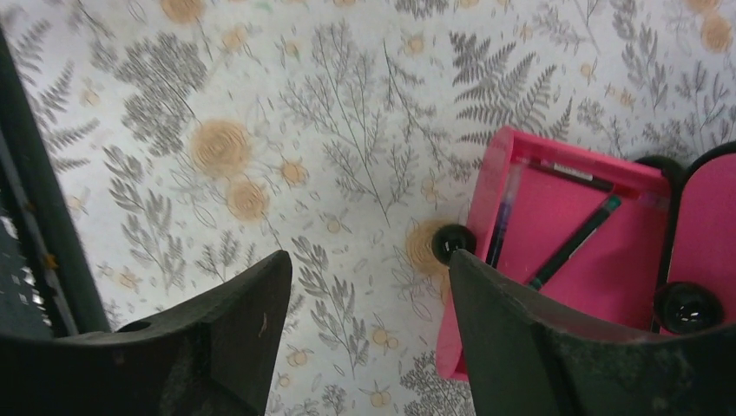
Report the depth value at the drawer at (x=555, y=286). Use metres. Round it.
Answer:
About 0.28 metres.
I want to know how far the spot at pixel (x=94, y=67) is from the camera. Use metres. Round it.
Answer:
I'd say 0.26 metres.
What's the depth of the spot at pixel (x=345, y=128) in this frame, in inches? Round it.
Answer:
Roughly 11 inches from the viewpoint.
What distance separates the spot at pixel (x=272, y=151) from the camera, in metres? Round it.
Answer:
0.27 metres or so.
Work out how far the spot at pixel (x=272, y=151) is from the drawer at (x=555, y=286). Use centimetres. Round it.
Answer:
approx 23 centimetres
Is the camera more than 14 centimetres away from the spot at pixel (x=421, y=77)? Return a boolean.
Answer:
true
